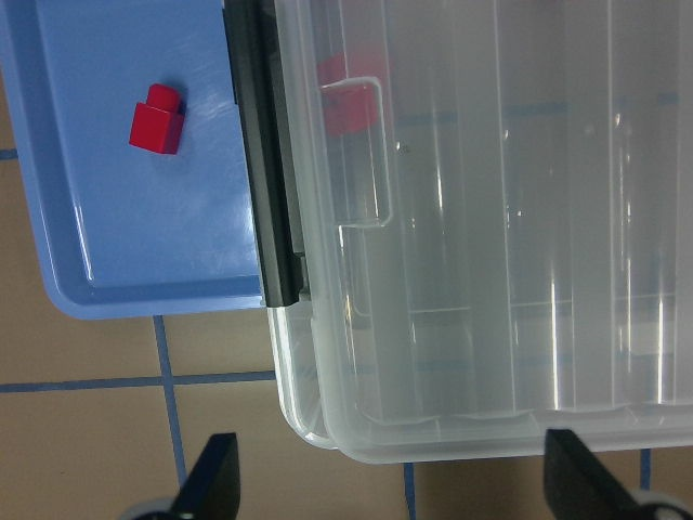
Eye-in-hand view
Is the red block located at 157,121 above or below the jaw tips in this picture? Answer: above
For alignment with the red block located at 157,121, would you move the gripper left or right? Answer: left
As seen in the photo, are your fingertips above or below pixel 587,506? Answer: above
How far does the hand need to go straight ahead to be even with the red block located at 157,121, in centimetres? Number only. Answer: 28.8
